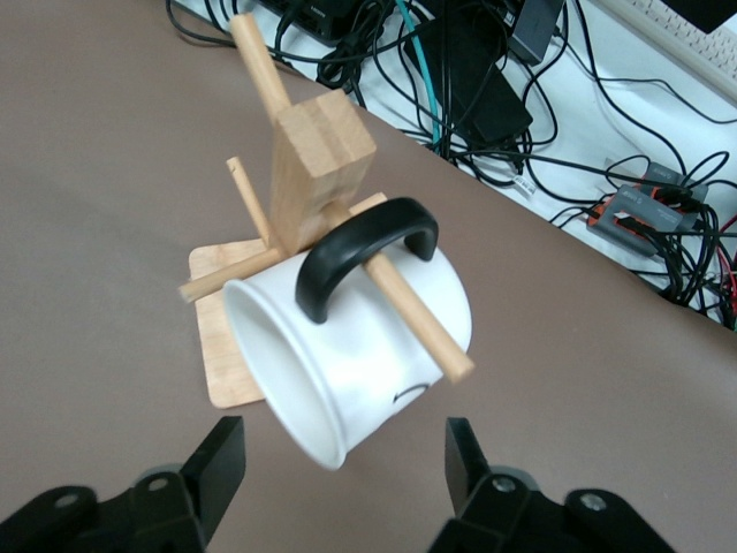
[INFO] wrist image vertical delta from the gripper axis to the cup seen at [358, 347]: Up: 3.6 cm
